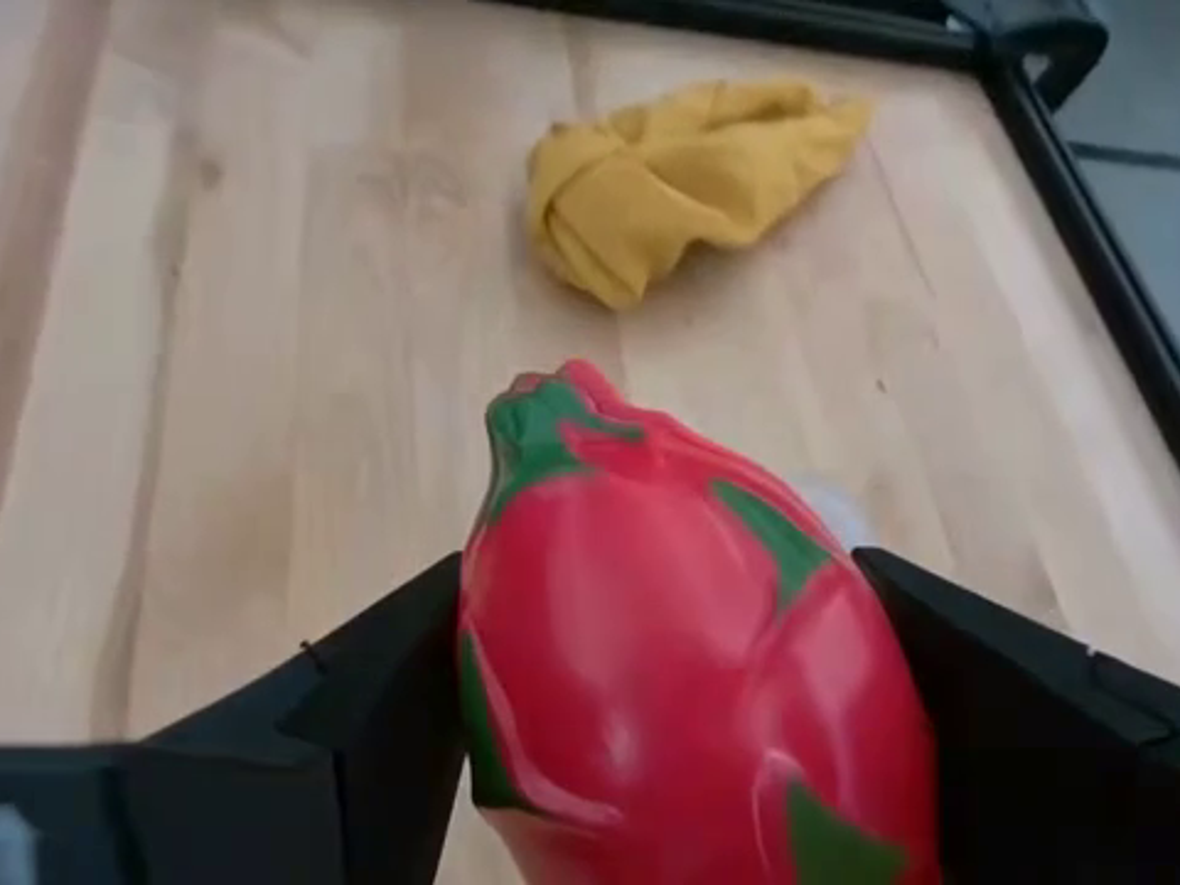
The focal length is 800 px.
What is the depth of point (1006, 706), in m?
0.071
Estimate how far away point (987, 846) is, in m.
0.075
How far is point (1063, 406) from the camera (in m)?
0.422
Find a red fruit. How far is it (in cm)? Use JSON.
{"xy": [701, 751], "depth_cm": 6.6}
